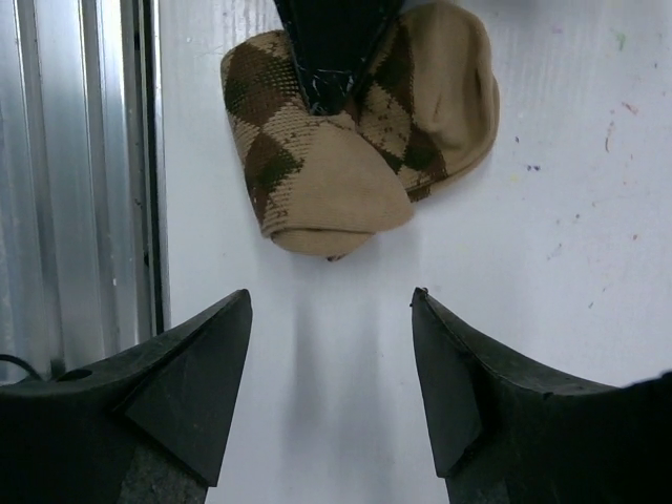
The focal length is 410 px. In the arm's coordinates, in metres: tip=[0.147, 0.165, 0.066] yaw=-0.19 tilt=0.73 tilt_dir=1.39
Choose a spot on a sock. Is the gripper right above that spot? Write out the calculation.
Sock: at (336, 180)
Where the gripper would land: (336, 268)
Error right in the picture ≈ 0.002 m
Error up in the picture ≈ 0.043 m
Picture right, in the arm's axes = (cos(yaw), sin(yaw)) = (cos(-0.19), sin(-0.19)) = (0.982, -0.189)
Picture up, in the arm's axes = (-sin(yaw), cos(yaw)) = (0.189, 0.982)
Move = error right × picture right + error up × picture up = 0.002 × (0.982, -0.189) + 0.043 × (0.189, 0.982) = (0.010, 0.042) m
Goal = tip + move = (0.147, 0.165) + (0.010, 0.042) = (0.157, 0.207) m
Distance to move = √(0.010² + 0.042²) = 0.043 m
Lined up (within 0.02 m)? 0.043 ≥ 0.02, so no
